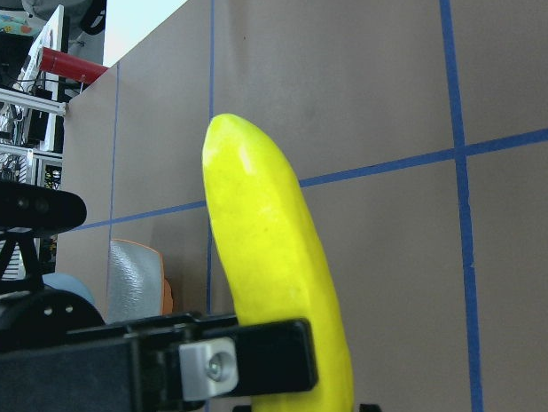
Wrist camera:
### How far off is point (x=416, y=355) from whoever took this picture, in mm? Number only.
398

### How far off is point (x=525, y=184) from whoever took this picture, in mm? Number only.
342

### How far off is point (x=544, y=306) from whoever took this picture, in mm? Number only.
324

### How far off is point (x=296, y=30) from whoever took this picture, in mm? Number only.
574

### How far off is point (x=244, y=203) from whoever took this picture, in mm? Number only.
155

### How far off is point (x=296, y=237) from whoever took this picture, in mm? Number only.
149

